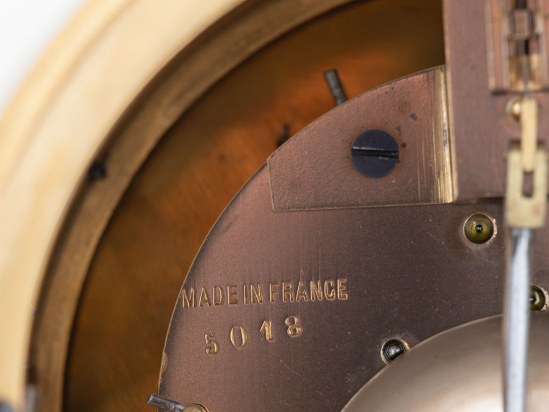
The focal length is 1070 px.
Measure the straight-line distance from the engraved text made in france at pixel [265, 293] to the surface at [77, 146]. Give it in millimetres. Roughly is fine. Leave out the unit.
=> 29
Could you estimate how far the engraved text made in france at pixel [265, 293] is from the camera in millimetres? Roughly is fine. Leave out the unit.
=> 129
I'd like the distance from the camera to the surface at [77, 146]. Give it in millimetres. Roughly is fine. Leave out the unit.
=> 113
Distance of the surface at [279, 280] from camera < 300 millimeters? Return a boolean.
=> true
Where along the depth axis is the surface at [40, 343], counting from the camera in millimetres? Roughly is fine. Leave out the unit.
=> 126
